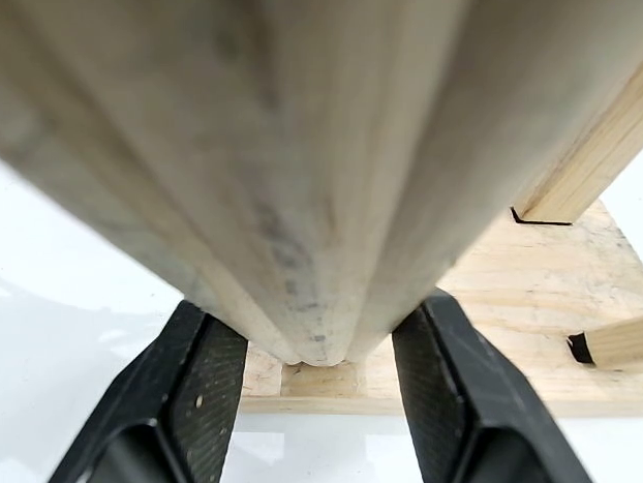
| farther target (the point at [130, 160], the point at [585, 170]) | point at [585, 170] |
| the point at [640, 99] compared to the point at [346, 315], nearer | point at [346, 315] |
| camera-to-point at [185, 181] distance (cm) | 4 |
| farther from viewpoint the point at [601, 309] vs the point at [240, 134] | point at [601, 309] |
